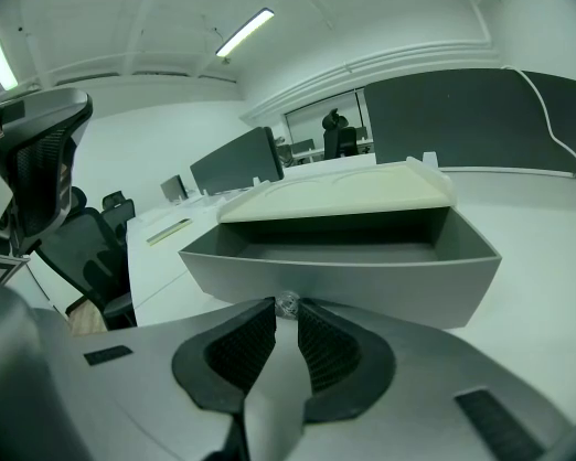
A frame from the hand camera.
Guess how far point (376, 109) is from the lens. ~33.1 cm
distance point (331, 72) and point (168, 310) ~330.6 cm
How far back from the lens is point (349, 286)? ~10.0 cm
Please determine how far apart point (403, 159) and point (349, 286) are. ~42.6 cm
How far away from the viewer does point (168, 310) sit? ~17.5 cm
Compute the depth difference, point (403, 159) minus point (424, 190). ~24.7 cm
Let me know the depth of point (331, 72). ~198.0 cm
